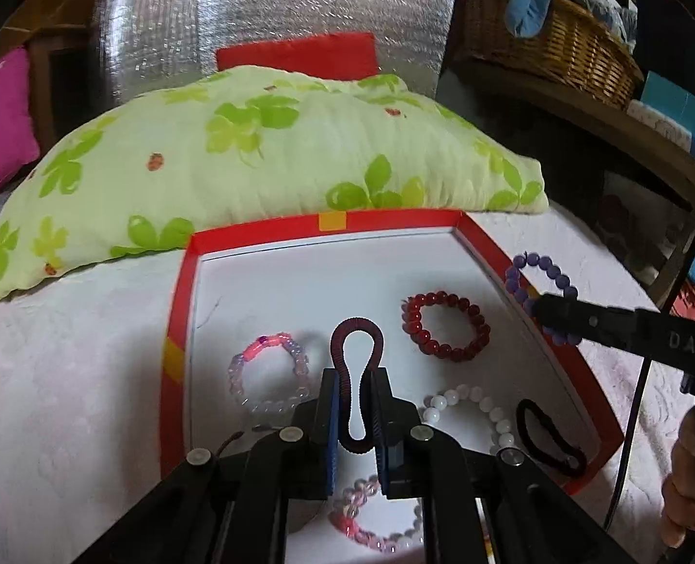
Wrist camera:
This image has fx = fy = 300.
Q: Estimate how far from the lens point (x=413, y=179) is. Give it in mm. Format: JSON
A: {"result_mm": 308}
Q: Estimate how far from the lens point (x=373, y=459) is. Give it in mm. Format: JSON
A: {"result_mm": 136}
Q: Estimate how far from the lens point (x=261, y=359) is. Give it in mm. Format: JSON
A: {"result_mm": 175}
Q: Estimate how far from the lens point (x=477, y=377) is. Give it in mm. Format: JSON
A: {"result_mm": 177}
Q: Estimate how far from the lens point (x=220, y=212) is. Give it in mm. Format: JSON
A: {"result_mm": 253}
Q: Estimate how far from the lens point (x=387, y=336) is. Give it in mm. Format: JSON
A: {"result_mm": 197}
